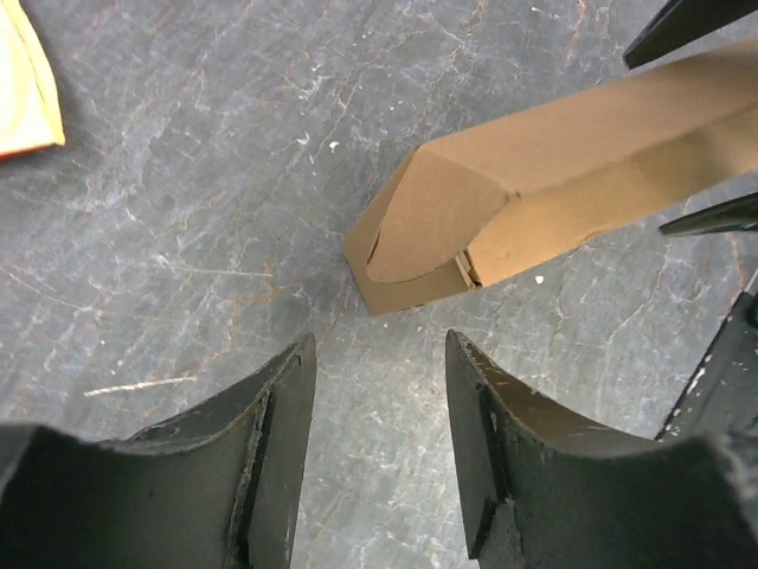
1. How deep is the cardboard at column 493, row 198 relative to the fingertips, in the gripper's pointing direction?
1.4 in
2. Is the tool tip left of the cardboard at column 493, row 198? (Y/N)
Y
